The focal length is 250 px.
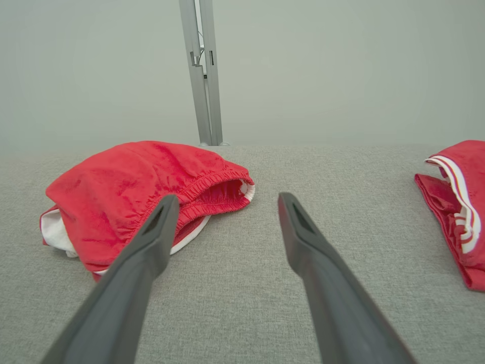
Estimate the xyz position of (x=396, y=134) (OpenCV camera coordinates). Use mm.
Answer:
(428, -132, 734)

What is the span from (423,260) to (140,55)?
73.8 centimetres

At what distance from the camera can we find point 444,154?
315 millimetres

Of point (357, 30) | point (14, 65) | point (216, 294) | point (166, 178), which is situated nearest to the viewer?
point (216, 294)

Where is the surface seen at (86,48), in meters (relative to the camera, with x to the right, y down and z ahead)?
(-0.436, -0.375, 0.651)

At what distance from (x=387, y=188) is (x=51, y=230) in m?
0.394

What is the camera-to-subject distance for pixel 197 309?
20.8 centimetres

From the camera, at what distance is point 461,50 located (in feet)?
2.006

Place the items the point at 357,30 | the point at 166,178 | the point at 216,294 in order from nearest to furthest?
the point at 216,294 → the point at 166,178 → the point at 357,30

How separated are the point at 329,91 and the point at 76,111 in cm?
76.4

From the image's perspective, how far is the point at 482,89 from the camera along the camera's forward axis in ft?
2.151

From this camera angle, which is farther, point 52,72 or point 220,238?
point 52,72

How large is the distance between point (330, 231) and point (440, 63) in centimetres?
62.2

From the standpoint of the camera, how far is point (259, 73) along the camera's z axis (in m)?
0.667

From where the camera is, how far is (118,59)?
663mm

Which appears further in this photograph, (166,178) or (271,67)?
(271,67)

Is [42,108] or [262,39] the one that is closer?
[262,39]

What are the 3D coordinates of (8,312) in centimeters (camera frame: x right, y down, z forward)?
(-21.4, 12.0, 20.3)

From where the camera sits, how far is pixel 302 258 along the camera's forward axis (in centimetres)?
8.5

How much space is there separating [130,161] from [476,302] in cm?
33.2

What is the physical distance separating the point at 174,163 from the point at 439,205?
0.301 m

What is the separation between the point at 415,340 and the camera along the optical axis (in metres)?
0.190

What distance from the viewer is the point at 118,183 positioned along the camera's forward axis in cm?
23.6
